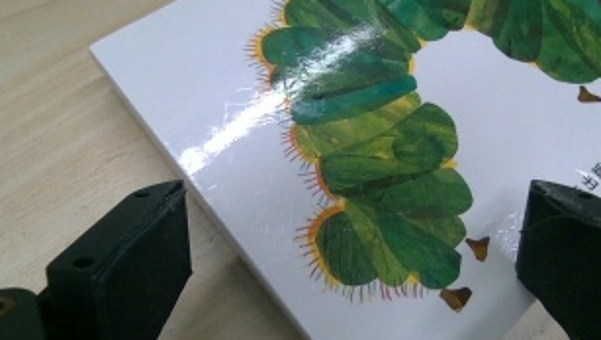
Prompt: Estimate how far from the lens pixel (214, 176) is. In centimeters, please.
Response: About 9.8 cm.

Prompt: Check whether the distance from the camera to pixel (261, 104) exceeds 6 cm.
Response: Yes.

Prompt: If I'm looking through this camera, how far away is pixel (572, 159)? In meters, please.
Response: About 0.105 m.

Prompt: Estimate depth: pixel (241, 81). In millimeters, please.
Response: About 110 mm.

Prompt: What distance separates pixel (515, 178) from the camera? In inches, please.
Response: About 4.0 in.

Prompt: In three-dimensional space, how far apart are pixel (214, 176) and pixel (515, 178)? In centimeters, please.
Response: About 7.2 cm.

